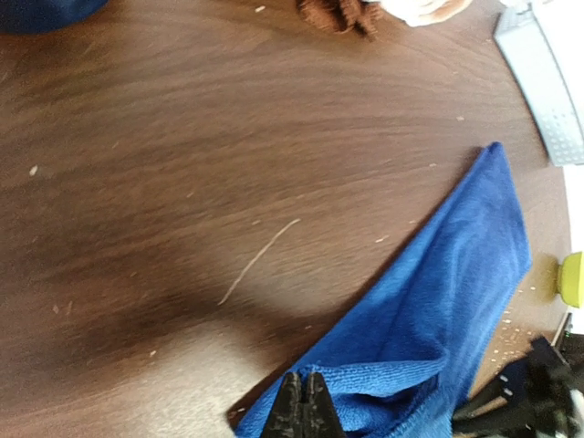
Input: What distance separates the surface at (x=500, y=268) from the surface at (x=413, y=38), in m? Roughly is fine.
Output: 0.23 m
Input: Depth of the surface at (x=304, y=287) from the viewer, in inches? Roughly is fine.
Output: 6 in
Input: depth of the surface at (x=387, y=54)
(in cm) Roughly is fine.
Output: 20 cm
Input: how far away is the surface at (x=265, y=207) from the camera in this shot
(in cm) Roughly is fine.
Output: 14 cm
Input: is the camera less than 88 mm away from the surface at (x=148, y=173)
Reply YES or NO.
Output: NO
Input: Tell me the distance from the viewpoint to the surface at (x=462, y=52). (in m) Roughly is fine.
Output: 0.27 m
